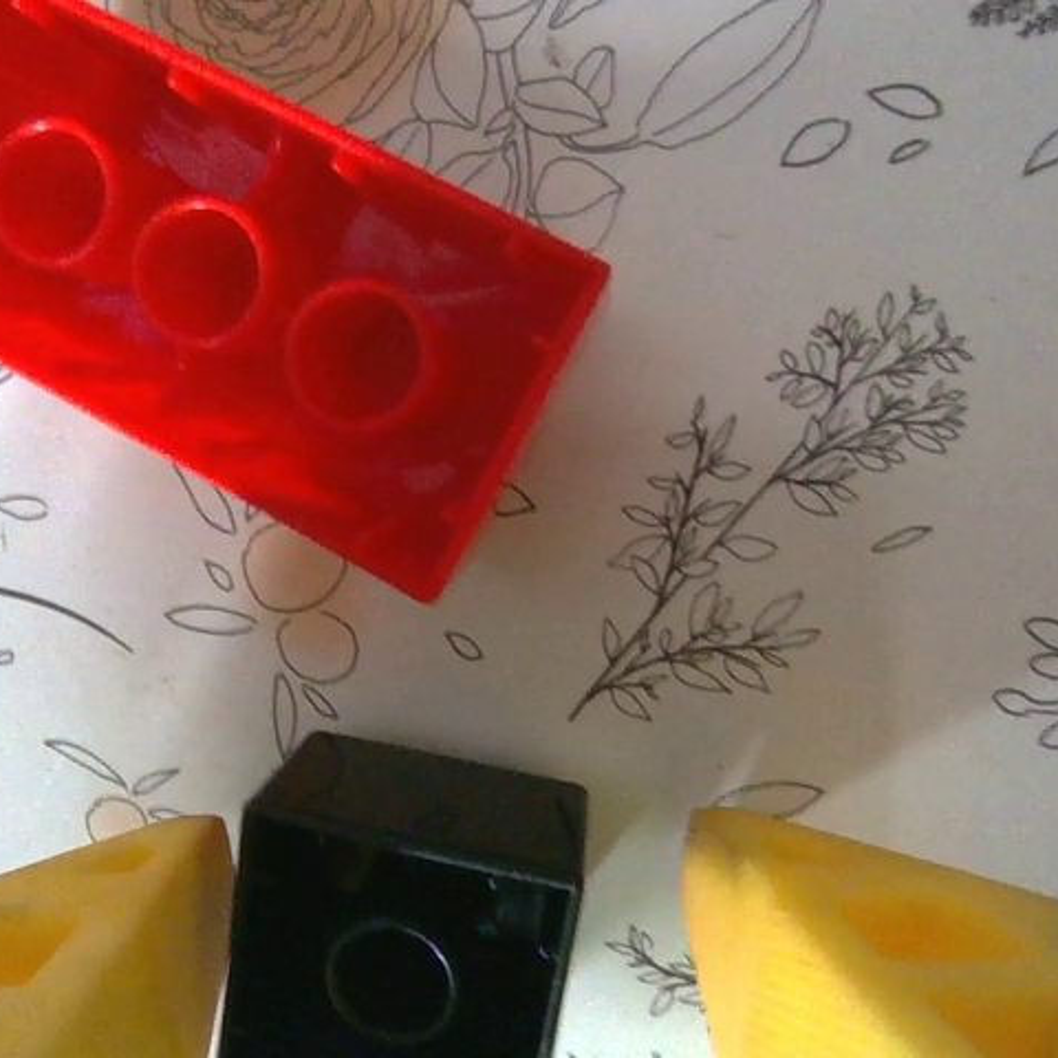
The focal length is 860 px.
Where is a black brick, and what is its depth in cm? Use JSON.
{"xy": [402, 902], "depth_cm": 8.1}
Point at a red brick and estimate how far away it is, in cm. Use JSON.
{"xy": [214, 311], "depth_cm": 7.6}
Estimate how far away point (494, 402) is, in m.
0.07
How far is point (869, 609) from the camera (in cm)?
8.9
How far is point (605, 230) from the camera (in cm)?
8.8
